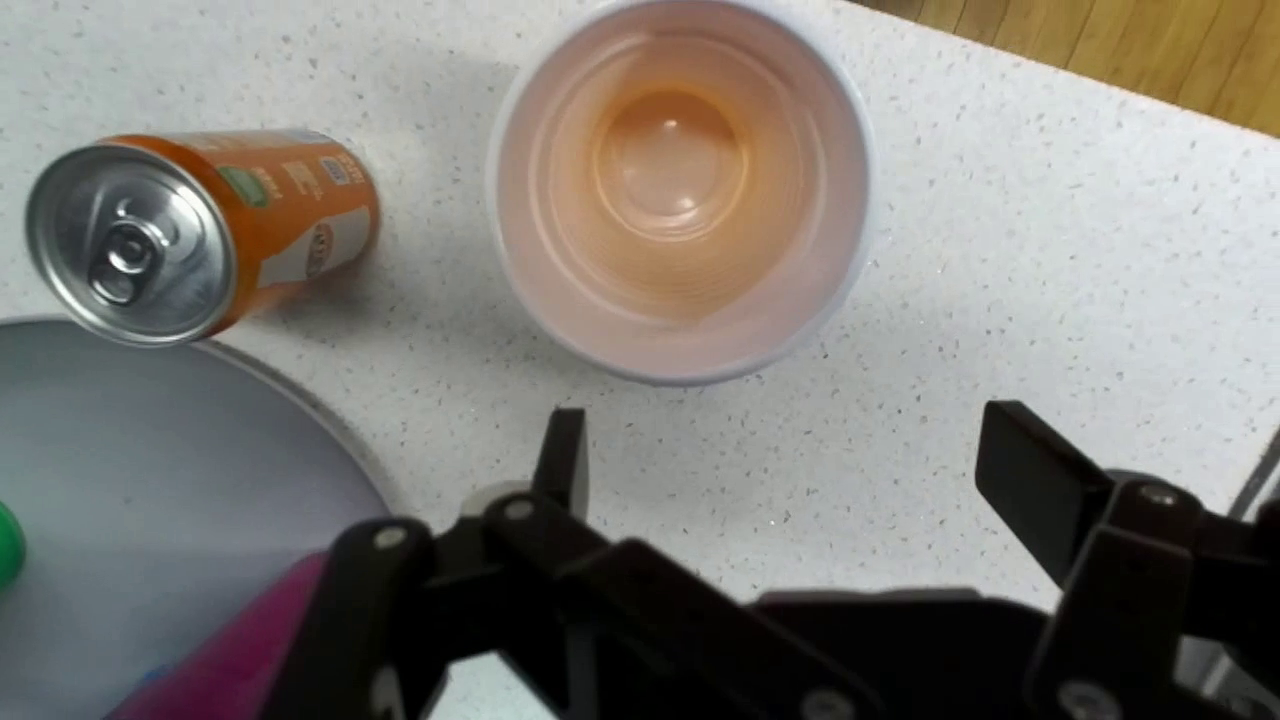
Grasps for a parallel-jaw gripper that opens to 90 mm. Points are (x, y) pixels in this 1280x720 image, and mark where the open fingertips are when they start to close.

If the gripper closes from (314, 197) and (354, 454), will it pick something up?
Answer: No

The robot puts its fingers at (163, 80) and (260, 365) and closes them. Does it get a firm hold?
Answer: Yes

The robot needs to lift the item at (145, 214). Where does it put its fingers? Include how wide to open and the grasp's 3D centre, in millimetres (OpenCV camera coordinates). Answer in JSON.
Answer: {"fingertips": [[146, 99], [249, 355]], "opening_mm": 77, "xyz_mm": [-132, -37, 217]}

